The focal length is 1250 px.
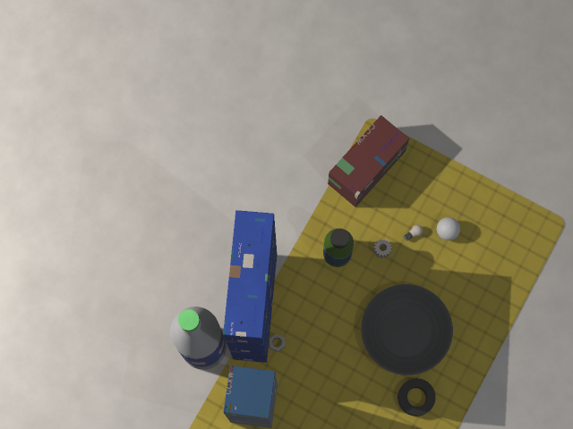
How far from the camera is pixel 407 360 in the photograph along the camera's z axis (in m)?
2.064

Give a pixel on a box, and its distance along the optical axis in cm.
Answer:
(368, 161), 207.2 cm

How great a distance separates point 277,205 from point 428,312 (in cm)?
31.6

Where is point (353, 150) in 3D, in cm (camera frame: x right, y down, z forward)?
(11.1, -10.7, 207.6)

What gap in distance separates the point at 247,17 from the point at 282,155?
0.265 m

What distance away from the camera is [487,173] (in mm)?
2148

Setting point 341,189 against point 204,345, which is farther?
point 341,189

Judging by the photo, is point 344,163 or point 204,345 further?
point 344,163

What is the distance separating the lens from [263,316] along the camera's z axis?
1789 mm

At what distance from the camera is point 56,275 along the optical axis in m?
2.112

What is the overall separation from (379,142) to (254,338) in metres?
0.462

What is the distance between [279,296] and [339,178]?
0.224 m

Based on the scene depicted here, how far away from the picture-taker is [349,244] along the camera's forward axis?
201.7 cm

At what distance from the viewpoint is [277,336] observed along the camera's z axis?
2.070 meters

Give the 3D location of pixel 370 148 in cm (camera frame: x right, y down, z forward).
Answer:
(14.0, -11.0, 207.7)

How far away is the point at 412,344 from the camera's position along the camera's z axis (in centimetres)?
207.5

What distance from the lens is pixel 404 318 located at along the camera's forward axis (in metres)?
2.085

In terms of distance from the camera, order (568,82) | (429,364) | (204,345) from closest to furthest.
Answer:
1. (204,345)
2. (429,364)
3. (568,82)
